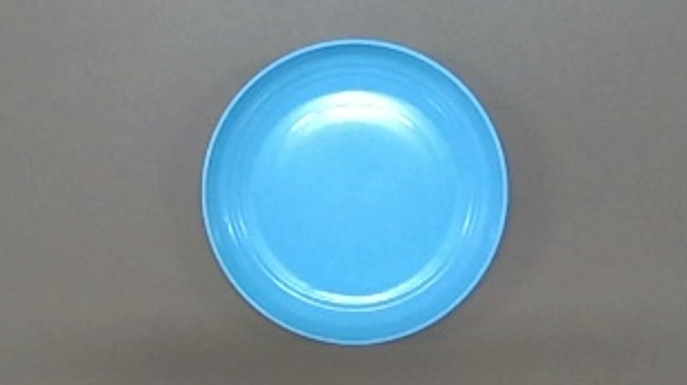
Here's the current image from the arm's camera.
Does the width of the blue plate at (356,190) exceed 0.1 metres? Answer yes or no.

Yes

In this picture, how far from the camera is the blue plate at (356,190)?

About 22.6 inches

